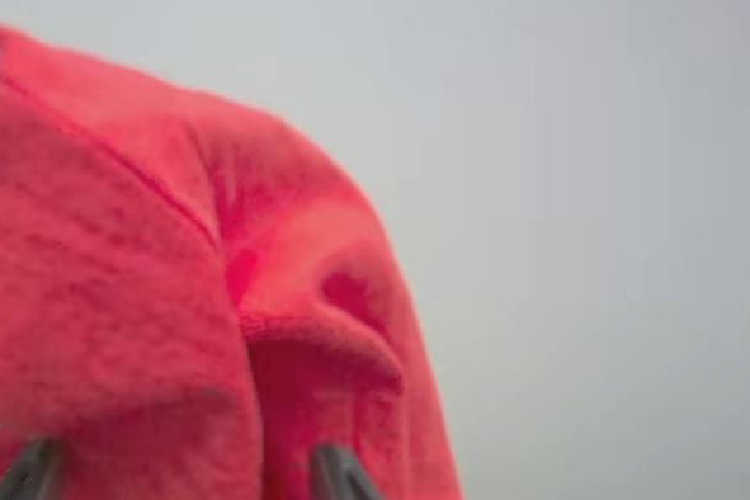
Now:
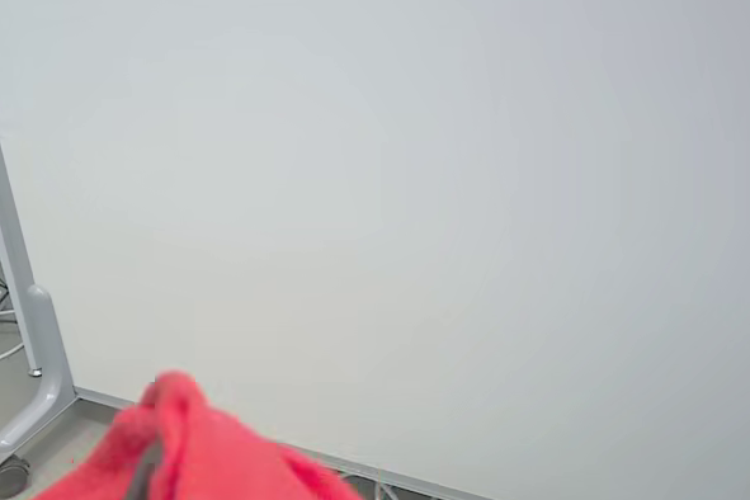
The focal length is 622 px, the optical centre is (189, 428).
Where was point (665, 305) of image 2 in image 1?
[605, 340]
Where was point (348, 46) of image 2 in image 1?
[334, 93]
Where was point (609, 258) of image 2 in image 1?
[557, 296]
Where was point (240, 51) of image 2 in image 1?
[236, 90]
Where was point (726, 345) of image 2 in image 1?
[657, 378]
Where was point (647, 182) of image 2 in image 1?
[591, 230]
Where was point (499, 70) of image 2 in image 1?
[466, 125]
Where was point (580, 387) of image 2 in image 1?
[529, 411]
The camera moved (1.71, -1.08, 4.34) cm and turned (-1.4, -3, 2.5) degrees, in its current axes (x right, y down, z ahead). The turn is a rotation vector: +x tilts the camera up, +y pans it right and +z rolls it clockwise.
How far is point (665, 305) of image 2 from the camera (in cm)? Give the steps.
Same point in image 1: (605, 340)
Lens distortion: too large to triangulate
Depth by eye ≈ 49.4 cm
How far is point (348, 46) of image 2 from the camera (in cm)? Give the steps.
Same point in image 1: (334, 93)
Lens distortion: too large to triangulate
Depth by eye ≈ 50.1 cm
